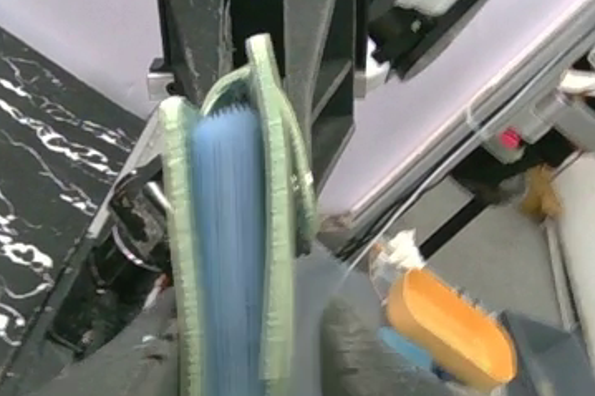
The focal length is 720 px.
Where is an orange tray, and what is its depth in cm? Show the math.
Position in the image: (435, 318)
Opposite edges: (394, 287), (511, 376)
Size in the image = sqrt((511 - 394)^2 + (376 - 287)^2) = 147 px
Actual size ≈ 19.5 cm
Distance = focal length * actual size / size in the image = 720 * 19.5 / 147 = 95.5 cm
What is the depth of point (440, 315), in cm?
91.4
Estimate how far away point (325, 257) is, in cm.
91.9
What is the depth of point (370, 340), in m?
0.111
